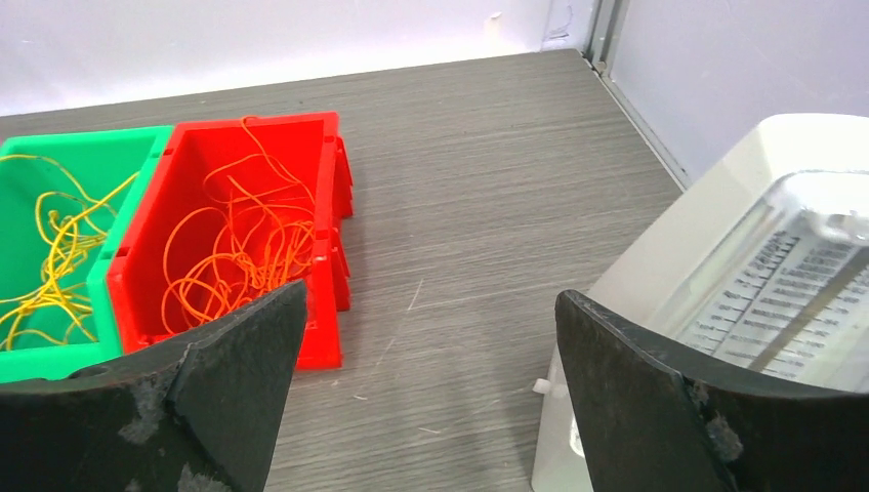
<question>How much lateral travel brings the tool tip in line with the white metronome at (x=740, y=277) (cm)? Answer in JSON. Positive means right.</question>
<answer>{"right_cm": 8.6}</answer>
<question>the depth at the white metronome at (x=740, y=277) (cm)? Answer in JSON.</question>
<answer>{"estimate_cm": 12.0}</answer>
